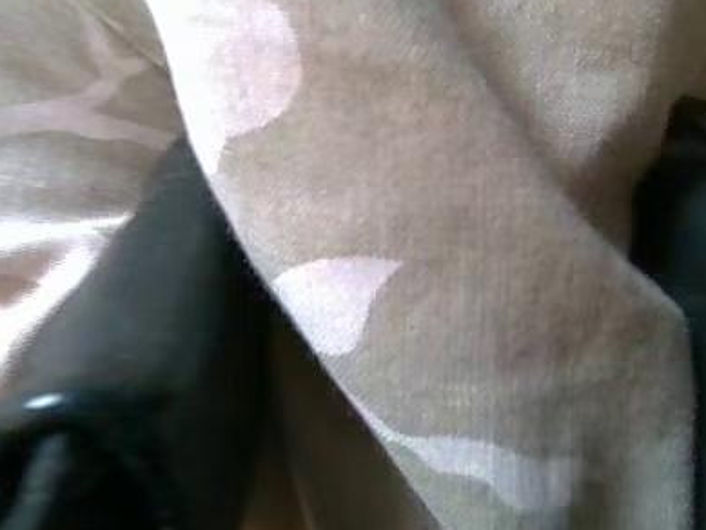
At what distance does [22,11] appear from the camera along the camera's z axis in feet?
0.273

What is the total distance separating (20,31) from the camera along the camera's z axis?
84 mm

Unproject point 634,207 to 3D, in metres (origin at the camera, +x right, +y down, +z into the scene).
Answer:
(0.027, -0.005, 0.068)

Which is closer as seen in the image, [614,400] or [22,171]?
[614,400]

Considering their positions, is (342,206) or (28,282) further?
(28,282)

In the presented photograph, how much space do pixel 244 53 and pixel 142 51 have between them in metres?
0.032

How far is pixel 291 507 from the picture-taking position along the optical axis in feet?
0.244

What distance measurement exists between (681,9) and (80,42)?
0.209ft

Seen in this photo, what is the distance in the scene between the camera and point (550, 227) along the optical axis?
56mm

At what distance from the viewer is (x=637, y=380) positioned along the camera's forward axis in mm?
58

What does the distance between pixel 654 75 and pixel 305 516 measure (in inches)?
2.12

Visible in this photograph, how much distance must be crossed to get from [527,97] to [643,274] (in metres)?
0.021

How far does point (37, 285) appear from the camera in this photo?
89 millimetres

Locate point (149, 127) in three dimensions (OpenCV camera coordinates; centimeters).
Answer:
(-2.3, -1.6, 8.7)

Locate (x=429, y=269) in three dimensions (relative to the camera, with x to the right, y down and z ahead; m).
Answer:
(0.006, 0.000, 0.056)

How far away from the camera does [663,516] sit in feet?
0.199

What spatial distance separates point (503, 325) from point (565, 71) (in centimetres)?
2.2

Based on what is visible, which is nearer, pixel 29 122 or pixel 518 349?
pixel 518 349

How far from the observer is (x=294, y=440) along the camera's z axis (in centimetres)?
7.1

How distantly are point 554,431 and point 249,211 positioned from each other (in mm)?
30

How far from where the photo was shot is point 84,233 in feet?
0.287
